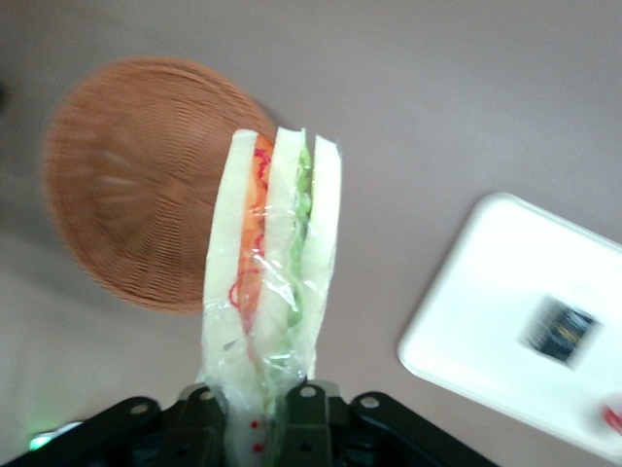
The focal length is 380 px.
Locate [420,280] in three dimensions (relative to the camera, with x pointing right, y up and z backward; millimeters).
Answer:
(137, -54, -484)

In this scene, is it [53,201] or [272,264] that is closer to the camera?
[272,264]

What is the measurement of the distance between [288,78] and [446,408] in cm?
48.3

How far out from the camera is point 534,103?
42.3 centimetres

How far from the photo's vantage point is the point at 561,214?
451 mm

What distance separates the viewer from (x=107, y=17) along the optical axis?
1.424 feet

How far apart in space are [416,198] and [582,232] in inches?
8.00

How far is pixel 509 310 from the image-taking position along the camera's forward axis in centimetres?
48.3

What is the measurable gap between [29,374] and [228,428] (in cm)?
61.3

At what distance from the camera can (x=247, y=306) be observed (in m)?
0.120

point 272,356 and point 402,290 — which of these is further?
point 402,290

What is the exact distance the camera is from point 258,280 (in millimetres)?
122

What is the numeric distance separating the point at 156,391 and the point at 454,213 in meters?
0.483

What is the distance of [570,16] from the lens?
400 mm

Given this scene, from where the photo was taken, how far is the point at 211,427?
95 millimetres

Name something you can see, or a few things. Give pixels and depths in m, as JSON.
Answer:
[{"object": "wrapped triangular white-bread sandwich", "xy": [273, 257], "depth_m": 0.124}]

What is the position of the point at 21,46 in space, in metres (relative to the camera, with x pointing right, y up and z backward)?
(-0.347, 0.229, -0.448)

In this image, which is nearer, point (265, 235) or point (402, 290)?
point (265, 235)
